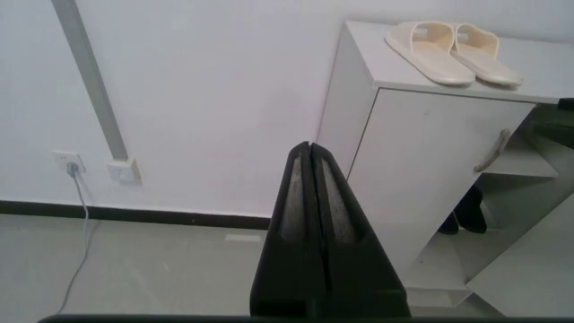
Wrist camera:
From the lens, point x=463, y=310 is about 102.4cm away.
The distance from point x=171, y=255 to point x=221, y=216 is 21.8cm.
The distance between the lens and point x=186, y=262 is 102.9cm.
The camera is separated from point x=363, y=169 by 54.9cm.
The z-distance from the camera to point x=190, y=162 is 92.3cm.
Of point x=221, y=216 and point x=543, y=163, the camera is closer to point x=543, y=163.
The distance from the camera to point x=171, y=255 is 103.8cm.
